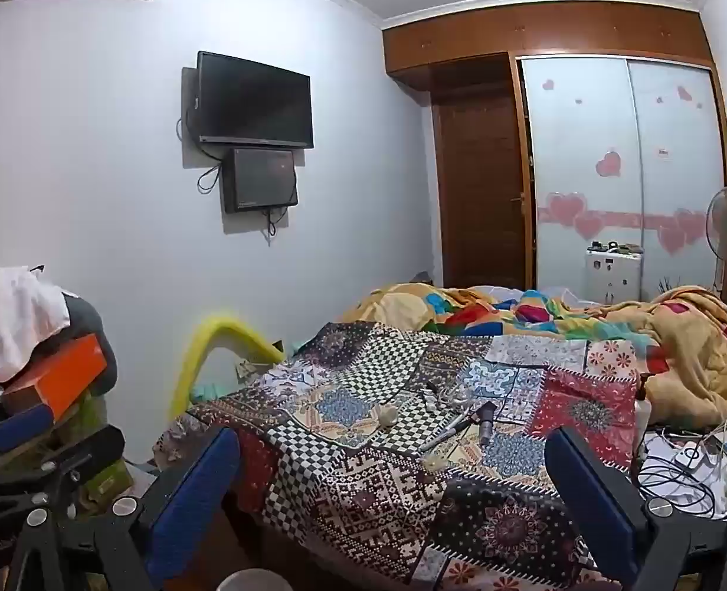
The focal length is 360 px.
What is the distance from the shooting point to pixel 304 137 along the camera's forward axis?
5.830 ft

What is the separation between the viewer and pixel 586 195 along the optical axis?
205.4 centimetres

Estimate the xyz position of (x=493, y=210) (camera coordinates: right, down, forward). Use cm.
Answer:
(113.2, -76.7, 301.0)

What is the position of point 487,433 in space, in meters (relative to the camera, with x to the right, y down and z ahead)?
(0.229, 0.255, 0.613)

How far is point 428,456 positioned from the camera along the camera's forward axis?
0.585 m

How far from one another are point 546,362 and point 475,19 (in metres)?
2.653

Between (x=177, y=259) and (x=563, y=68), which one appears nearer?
(x=177, y=259)

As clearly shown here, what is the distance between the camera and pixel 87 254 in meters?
1.006

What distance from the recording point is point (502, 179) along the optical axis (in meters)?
2.901

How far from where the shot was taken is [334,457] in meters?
0.629

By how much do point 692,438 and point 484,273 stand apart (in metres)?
2.709

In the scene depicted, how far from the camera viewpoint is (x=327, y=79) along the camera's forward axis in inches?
79.03

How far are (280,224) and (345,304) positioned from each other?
0.743 meters

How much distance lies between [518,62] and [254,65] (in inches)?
71.54

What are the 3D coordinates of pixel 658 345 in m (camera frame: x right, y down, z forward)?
(0.785, 0.116, 0.729)

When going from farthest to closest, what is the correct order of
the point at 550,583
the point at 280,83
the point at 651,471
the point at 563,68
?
the point at 563,68 → the point at 280,83 → the point at 651,471 → the point at 550,583

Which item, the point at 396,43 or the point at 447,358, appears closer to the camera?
the point at 447,358

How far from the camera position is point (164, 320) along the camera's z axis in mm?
1301

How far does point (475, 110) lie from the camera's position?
9.424 feet

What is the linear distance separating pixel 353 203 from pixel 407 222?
776mm

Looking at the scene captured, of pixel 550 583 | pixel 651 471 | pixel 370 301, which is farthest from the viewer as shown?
pixel 370 301

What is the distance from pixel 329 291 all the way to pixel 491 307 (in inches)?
43.24
